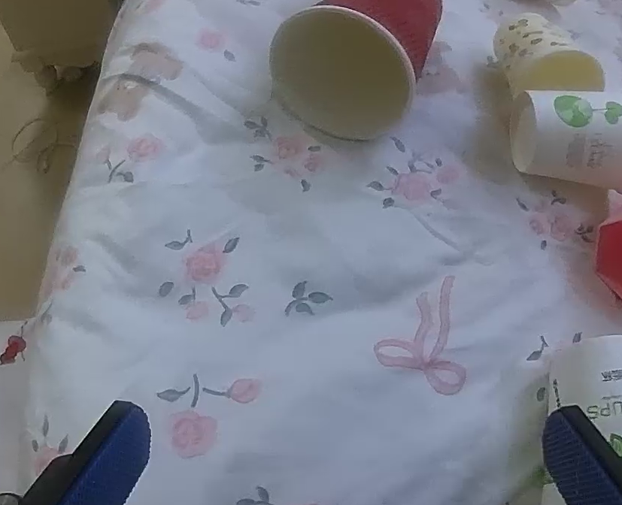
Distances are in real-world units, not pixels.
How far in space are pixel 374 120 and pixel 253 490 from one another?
20.1 cm

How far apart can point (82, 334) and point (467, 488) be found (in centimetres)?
19.5

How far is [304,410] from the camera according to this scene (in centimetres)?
19.8

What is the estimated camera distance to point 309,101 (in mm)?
263

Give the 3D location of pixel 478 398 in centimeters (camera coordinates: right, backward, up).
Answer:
(8.2, -21.0, -7.2)

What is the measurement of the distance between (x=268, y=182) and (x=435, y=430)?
0.156m

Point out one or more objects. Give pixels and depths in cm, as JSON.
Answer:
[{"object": "yellow dotted cup", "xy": [546, 52], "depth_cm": 24.3}, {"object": "red ribbed cup", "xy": [358, 56], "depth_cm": 22.5}]

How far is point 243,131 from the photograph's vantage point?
267mm

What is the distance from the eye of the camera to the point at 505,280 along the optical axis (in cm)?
24.1

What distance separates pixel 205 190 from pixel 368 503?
17.6cm

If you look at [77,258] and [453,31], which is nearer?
[77,258]

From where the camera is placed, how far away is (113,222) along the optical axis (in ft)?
0.735

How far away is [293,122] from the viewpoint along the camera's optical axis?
10.85 inches

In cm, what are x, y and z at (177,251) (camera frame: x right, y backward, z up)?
(-6.7, -22.7, 0.1)

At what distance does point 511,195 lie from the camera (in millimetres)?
265

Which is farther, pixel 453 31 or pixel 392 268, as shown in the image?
pixel 453 31

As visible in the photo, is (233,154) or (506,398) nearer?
(506,398)

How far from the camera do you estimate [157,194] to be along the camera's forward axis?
0.235 meters
